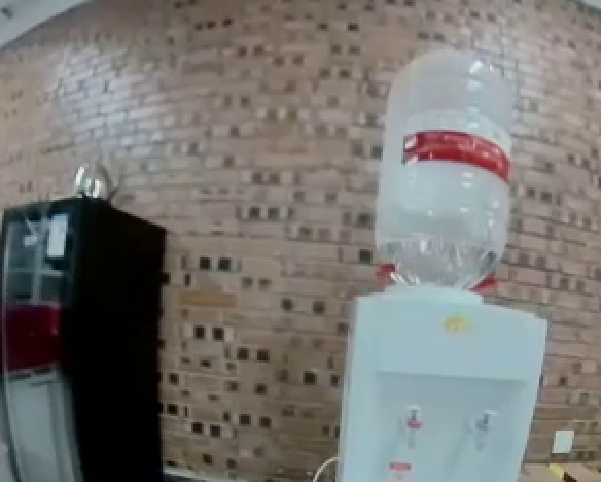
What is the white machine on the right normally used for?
Dispensing drinking water

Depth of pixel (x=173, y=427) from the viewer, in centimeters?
103.9

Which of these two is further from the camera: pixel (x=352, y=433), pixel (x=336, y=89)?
pixel (x=336, y=89)

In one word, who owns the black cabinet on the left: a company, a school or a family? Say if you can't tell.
Unknown

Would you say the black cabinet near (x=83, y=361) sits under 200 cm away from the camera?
yes

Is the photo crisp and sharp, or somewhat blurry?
The photo is somewhat blurry, with fine details looking soft.

